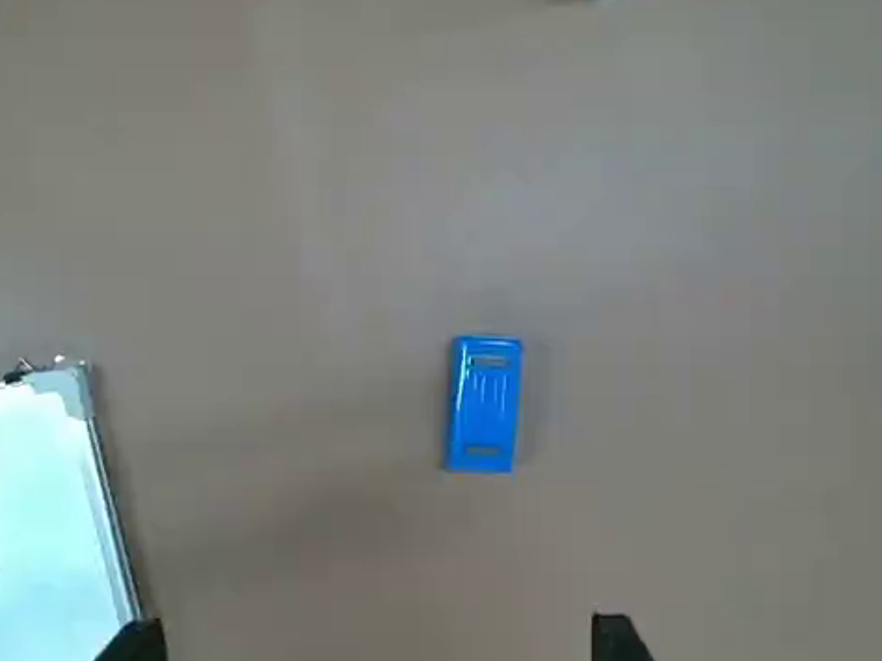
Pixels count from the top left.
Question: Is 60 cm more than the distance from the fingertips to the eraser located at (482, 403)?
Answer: yes

